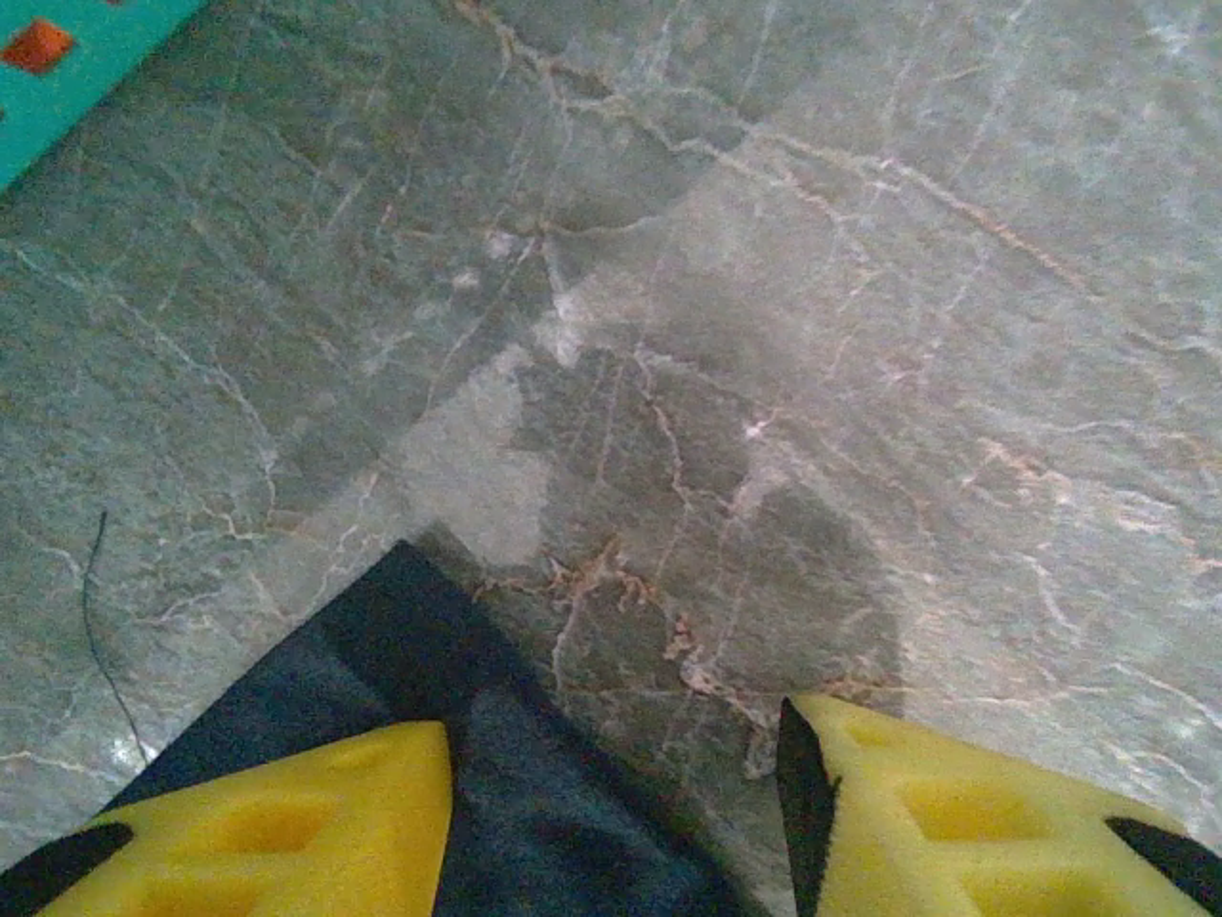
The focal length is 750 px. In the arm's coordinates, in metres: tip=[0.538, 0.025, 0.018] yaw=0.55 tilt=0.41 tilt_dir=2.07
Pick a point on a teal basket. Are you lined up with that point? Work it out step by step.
Teal basket: at (52, 85)
Spot straight below the gripper: (611, 731)
Error right in the image ~ -0.060 m
Error up in the image ~ 0.077 m
Image right, in the arm's axes = (cos(yaw), sin(yaw)) = (cos(0.55), sin(0.55)) = (0.853, 0.523)
Image up, in the arm's axes = (-sin(yaw), cos(yaw)) = (-0.523, 0.853)
Move = error right * image right + error up * image up = -0.060 * (0.853, 0.523) + 0.077 * (-0.523, 0.853) = (-0.091, 0.034) m
Target = tip + move = (0.538, 0.025) + (-0.091, 0.034) = (0.447, 0.059) m
Length of the move = sqrt((-0.091)**2 + 0.034**2) = 0.097 m
Lined up (within 0.02 m)? 0.097 >= 0.02, so no
